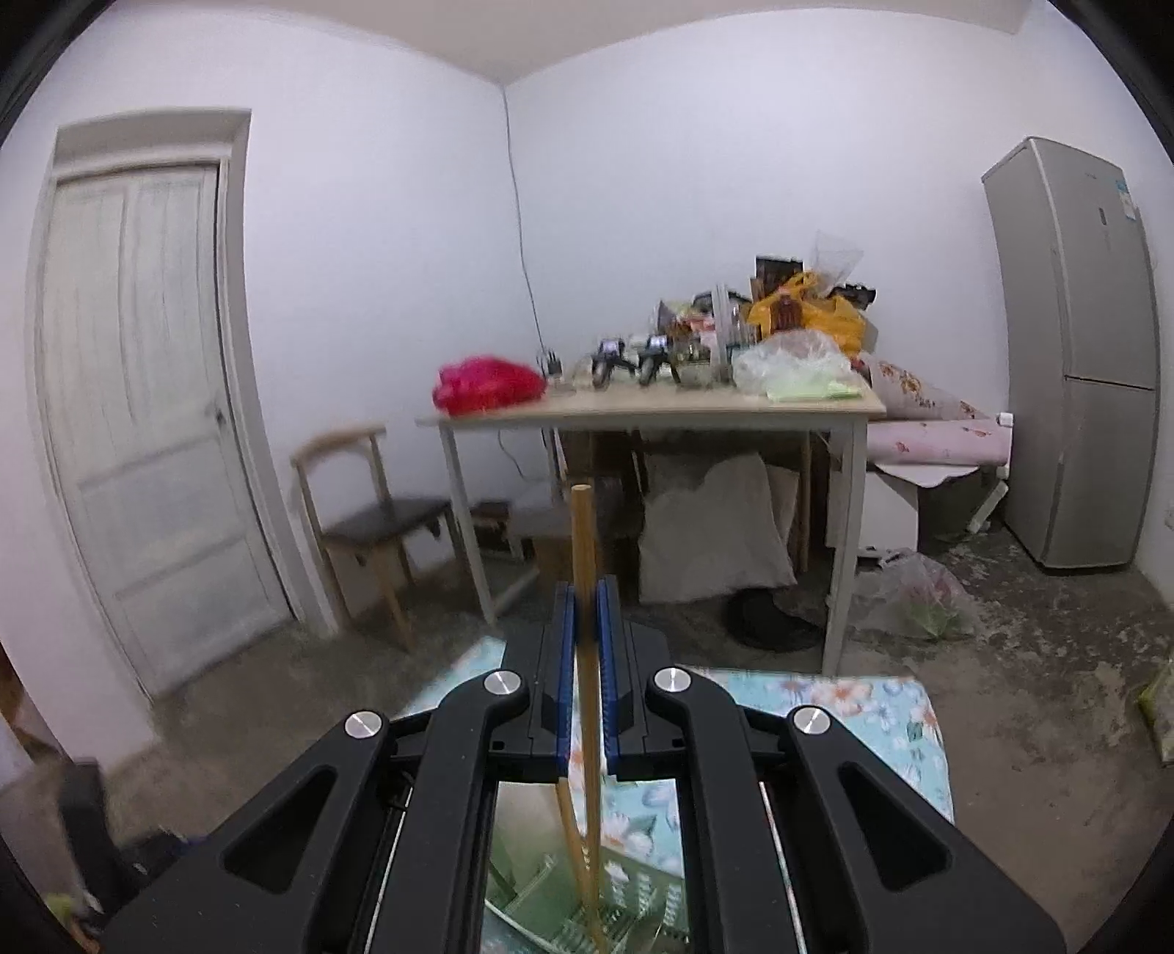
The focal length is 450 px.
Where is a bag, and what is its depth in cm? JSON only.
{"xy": [475, 385], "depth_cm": 117.0}
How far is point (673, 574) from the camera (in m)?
1.45
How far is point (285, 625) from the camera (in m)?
1.53
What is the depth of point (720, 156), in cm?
168.6
